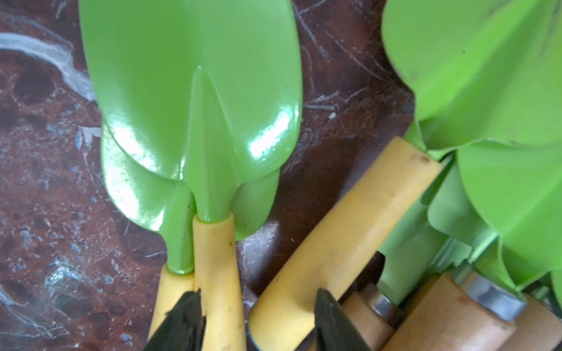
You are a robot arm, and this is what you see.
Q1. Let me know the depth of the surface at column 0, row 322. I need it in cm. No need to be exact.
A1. Depth: 13 cm.

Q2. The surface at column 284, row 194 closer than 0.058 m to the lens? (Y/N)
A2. N

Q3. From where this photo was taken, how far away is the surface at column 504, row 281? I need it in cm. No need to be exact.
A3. The surface at column 504, row 281 sits about 9 cm away.

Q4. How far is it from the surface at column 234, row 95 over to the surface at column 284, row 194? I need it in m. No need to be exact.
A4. Just about 0.05 m.

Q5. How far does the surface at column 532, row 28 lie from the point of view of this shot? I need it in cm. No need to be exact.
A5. Maybe 8 cm.

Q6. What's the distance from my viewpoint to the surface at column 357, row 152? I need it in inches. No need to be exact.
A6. Roughly 4 in.

